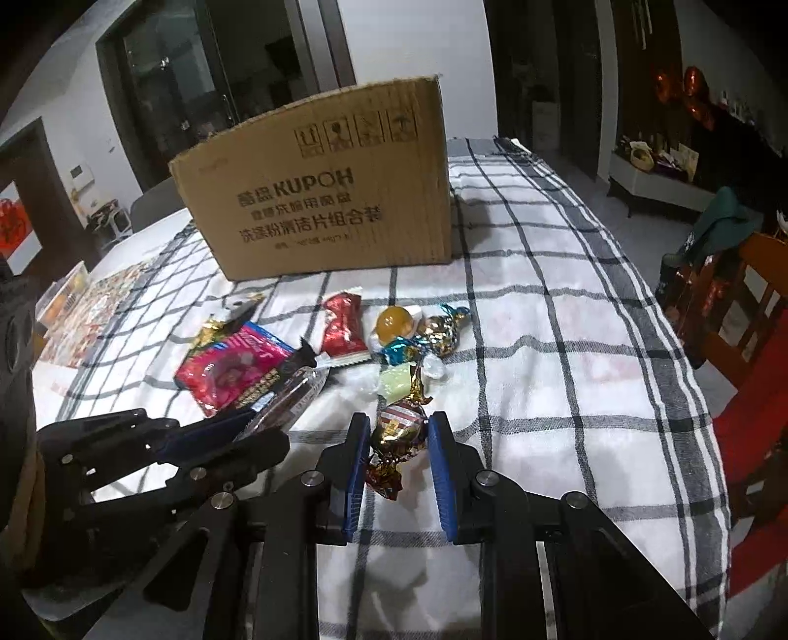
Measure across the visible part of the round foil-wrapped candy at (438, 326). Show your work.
True span ≈ 2.4 cm
Endpoints: (423, 320), (458, 334)
Span in pixels = √((458 - 423)² + (334 - 320)²) = 38 px
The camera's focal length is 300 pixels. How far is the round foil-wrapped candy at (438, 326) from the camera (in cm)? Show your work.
Distance from the camera = focal length · true span / span in pixels = 300 · 2.4 / 38 = 18.9 cm
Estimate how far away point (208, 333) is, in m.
0.227
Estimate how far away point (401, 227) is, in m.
0.219
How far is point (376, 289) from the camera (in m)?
0.239
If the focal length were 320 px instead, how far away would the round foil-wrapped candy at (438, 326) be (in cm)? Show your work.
Distance from the camera = focal length · true span / span in pixels = 320 · 2.4 / 38 = 20.2 cm
